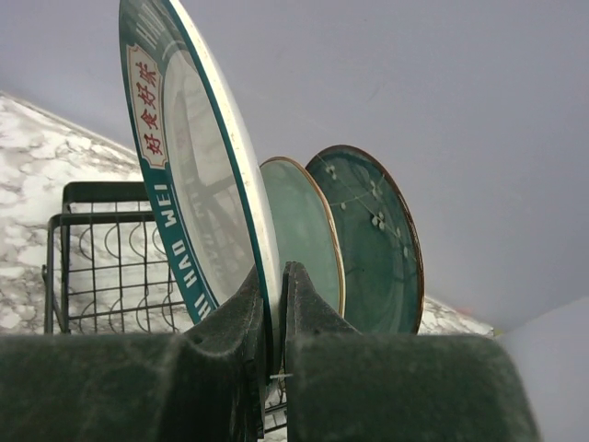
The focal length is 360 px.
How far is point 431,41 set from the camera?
452 mm

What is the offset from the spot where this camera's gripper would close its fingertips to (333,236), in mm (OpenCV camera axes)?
(29, -11, 85)

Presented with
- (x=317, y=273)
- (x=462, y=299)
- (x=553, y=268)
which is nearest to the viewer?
(x=317, y=273)

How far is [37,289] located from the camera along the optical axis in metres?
0.50

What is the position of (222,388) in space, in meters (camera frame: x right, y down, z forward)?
(-0.010, 0.023, 0.050)

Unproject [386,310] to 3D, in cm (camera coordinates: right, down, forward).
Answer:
(7.0, 6.8, 28.0)

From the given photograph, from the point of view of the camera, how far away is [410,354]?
33 mm

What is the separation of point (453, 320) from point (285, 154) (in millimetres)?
504

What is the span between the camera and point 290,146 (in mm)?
615

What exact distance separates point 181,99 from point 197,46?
9.3 centimetres

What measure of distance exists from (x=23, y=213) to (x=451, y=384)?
2.248 feet

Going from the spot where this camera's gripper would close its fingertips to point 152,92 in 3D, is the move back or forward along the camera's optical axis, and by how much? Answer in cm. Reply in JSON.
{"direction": "forward", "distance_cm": 6.4}

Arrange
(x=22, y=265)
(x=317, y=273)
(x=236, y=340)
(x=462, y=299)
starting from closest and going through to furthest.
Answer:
(x=236, y=340) < (x=317, y=273) < (x=22, y=265) < (x=462, y=299)

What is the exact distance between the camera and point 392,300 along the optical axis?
0.28 meters

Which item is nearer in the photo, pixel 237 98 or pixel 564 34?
pixel 564 34

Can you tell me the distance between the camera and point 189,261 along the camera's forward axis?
0.833 feet

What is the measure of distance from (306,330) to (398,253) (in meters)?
0.20

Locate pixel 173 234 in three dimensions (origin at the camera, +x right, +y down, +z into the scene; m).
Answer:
(-0.089, 0.008, 0.258)

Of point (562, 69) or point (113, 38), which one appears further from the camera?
point (113, 38)

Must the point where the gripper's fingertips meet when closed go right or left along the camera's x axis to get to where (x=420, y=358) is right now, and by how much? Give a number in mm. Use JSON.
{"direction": "right", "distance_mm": 17}

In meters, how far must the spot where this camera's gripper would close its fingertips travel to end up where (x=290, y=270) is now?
0.02

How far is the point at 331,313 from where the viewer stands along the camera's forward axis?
9.1 centimetres

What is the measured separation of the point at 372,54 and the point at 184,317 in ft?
1.53

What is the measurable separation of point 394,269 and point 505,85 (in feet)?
1.14

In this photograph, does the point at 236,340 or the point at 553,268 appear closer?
the point at 236,340

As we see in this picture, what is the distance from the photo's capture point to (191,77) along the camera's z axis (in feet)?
0.58

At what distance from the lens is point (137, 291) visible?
55.3 centimetres
